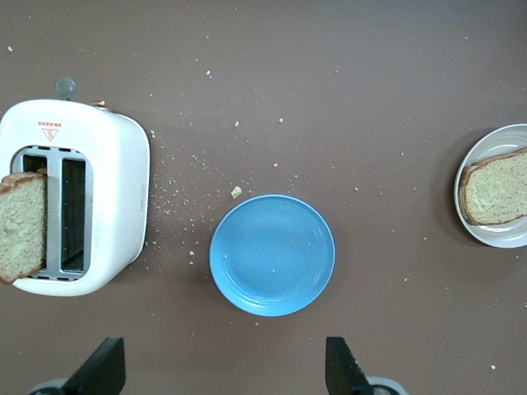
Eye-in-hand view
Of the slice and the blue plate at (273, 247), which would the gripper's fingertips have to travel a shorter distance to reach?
The slice.
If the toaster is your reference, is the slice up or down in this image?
Down.
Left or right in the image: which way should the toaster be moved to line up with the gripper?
Right.
